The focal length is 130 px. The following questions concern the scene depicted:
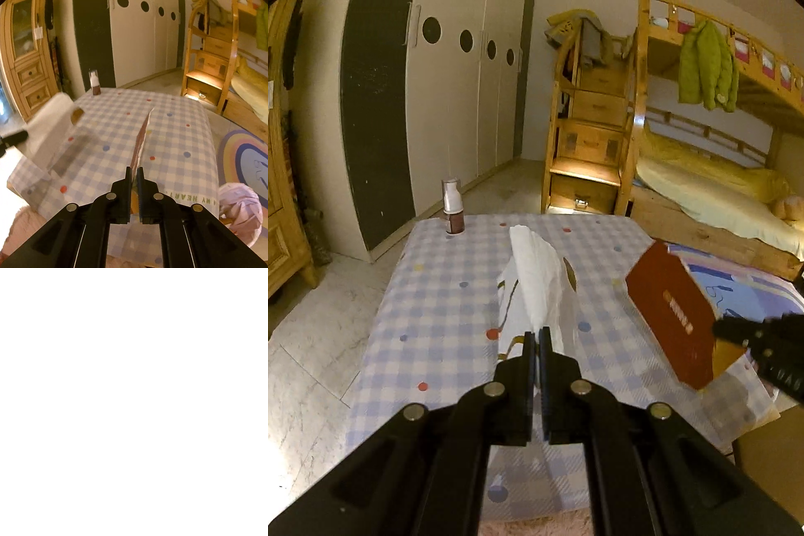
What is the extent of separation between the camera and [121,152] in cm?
24.2

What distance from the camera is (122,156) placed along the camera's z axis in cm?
23.4

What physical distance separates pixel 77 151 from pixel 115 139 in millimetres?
85

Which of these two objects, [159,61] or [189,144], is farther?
[159,61]

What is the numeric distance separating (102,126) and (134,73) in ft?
4.52

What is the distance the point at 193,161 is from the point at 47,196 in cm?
27.7

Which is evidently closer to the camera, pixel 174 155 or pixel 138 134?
pixel 174 155

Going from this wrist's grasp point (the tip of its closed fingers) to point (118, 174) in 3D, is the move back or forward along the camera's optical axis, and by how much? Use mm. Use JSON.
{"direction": "forward", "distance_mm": 78}

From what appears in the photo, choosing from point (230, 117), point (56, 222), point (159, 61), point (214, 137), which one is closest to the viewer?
point (56, 222)

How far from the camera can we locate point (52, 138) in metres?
0.17

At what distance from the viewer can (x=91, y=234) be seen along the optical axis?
1.71 inches

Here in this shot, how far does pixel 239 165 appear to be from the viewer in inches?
24.95

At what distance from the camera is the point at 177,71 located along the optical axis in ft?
7.01

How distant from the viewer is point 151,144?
255 millimetres

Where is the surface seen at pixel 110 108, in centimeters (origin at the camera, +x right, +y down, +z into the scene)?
(-6.8, -7.6, 36.4)

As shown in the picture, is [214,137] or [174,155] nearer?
[174,155]

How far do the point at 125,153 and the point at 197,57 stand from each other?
1.54 m

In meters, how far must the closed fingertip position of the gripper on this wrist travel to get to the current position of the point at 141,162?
0.10

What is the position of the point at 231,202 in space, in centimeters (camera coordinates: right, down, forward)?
(38.5, 26.3, 33.5)

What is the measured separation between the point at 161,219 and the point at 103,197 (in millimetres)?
39

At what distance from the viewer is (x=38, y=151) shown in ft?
0.48

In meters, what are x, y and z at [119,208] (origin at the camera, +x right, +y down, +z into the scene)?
(-0.009, 0.045, 0.068)

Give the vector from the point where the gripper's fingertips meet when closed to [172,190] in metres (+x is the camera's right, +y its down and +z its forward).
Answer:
(0.060, 0.045, 0.053)

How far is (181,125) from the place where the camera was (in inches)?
11.74

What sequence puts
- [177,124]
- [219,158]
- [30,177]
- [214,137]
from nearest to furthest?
1. [30,177]
2. [177,124]
3. [219,158]
4. [214,137]

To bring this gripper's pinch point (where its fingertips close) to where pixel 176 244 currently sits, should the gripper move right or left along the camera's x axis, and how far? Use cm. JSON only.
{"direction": "right", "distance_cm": 1.8}

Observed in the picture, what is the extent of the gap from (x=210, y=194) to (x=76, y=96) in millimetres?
1458
